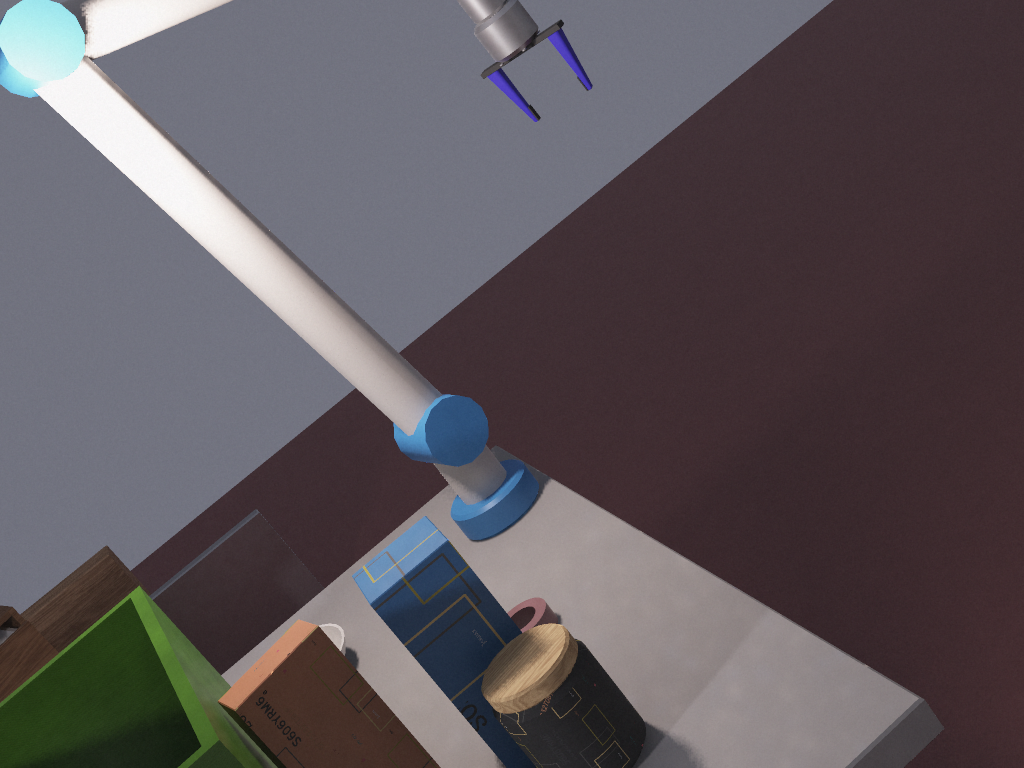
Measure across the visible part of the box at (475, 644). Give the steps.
Actual size ~ 7.1 cm
Edges: (433, 680), (509, 617)
Apparent size = sqrt((509 - 433)**2 + (680 - 617)**2) = 99 px
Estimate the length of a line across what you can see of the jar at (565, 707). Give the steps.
Actual size ~ 7.8 cm
Edges: (518, 745), (608, 675)
Apparent size = sqrt((608 - 518)**2 + (745 - 675)**2) = 114 px
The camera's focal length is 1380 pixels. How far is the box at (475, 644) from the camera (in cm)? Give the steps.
Distance from the camera = focal length * actual size / apparent size = 1380 * 7.1 / 99 = 99.0 cm
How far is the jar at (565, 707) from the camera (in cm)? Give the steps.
Distance from the camera = focal length * actual size / apparent size = 1380 * 7.8 / 114 = 94.4 cm
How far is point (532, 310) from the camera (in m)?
5.060
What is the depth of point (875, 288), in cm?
347.5
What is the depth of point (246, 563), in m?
3.747
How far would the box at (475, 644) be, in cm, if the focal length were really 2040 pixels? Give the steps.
Distance from the camera = focal length * actual size / apparent size = 2040 * 7.1 / 99 = 146.3 cm
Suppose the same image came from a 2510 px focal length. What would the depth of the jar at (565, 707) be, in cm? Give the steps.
Distance from the camera = focal length * actual size / apparent size = 2510 * 7.8 / 114 = 171.7 cm
